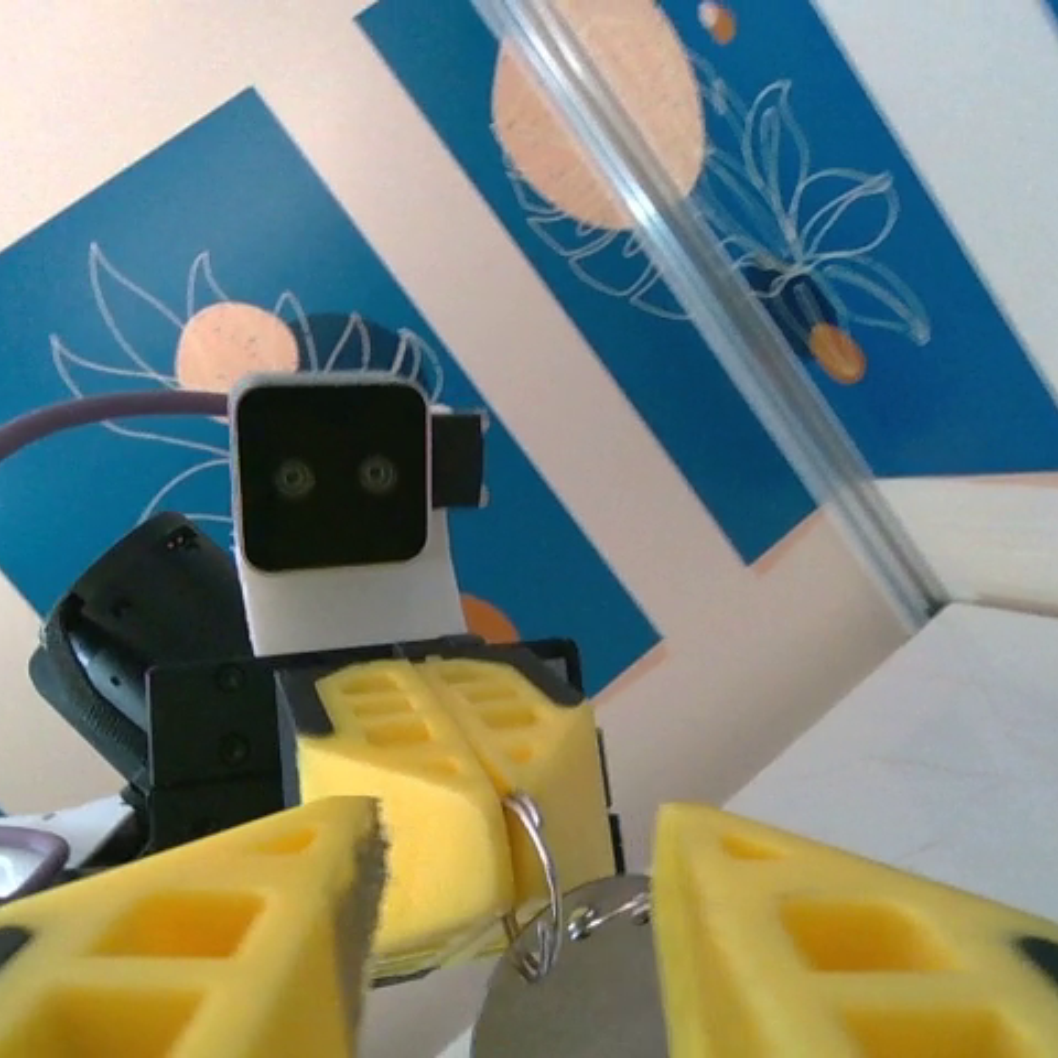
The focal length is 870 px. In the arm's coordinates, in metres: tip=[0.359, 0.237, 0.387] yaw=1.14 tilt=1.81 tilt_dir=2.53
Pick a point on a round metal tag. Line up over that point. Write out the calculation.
Round metal tag: at (578, 1012)
Where the gripper would land: below the image
Offset right in the image ≈ -0.012 m
Offset up in the image ≈ 0.014 m
Image right, in the arm's axes = (cos(yaw), sin(yaw)) = (cos(1.14), sin(1.14)) = (0.418, 0.909)
Image up, in the arm's axes = (-sin(yaw), cos(yaw)) = (-0.909, 0.418)
Move = offset right × image right + offset up × image up = -0.012 × (0.418, 0.909) + 0.014 × (-0.909, 0.418) = (-0.018, -0.005) m
New position = tip + move = (0.359, 0.237) + (-0.018, -0.005) = (0.341, 0.232) m
Distance to move = √((-0.018)² + (-0.005)²) = 0.019 m
Lined up to begin with (within 0.02 m)? 0.019 < 0.02, so yes
